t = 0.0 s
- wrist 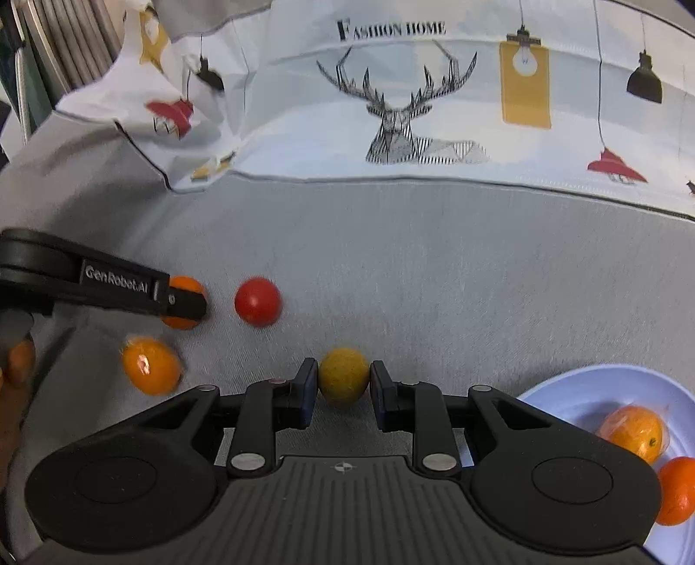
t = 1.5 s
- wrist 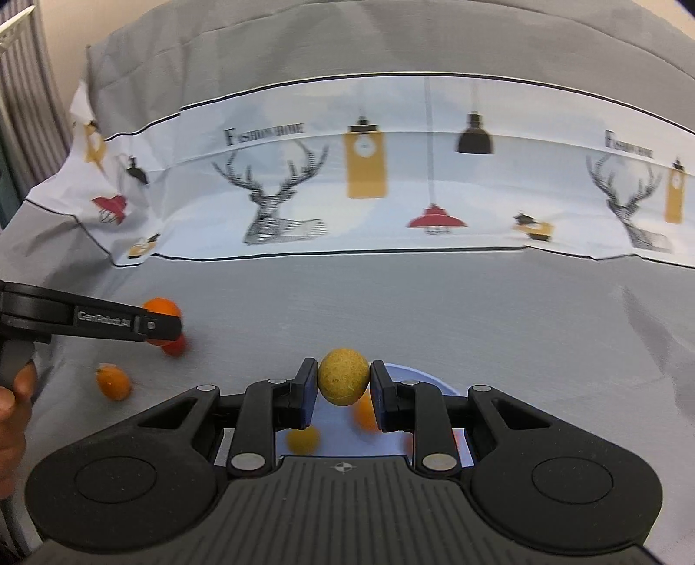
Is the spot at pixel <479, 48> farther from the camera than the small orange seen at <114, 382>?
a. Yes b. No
a. Yes
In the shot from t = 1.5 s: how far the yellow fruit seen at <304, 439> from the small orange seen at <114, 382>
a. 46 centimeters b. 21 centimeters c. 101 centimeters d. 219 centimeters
b. 21 centimeters
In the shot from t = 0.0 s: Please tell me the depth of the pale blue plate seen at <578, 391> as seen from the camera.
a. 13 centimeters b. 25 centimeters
a. 13 centimeters
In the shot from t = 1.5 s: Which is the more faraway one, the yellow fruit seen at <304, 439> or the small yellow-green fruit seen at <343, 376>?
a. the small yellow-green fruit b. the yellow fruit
b. the yellow fruit
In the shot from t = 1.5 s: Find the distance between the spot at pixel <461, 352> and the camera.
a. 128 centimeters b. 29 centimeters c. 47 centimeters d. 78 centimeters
b. 29 centimeters
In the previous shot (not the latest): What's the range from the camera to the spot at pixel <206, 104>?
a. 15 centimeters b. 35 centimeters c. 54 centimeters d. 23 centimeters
b. 35 centimeters
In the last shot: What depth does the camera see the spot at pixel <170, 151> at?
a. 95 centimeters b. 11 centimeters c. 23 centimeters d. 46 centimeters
d. 46 centimeters
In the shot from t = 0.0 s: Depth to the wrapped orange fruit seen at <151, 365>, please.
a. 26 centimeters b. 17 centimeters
b. 17 centimeters
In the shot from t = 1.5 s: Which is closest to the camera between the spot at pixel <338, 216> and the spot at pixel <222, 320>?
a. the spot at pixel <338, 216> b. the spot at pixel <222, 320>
b. the spot at pixel <222, 320>
